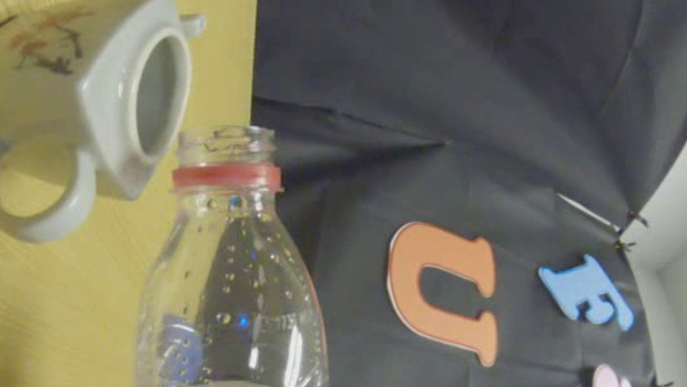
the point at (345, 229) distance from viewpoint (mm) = 845
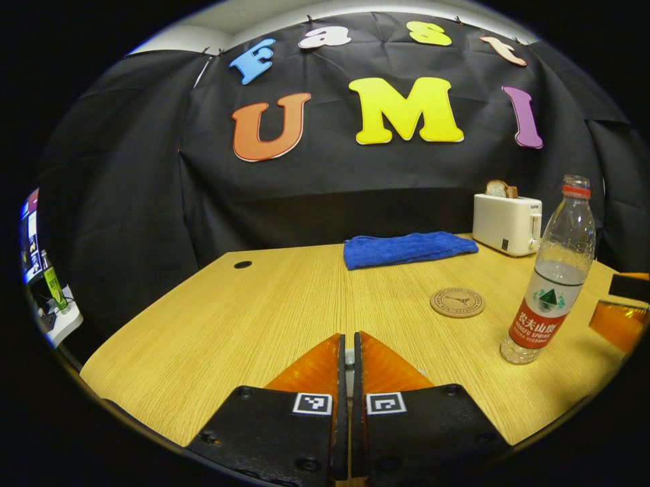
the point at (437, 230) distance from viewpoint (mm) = 631
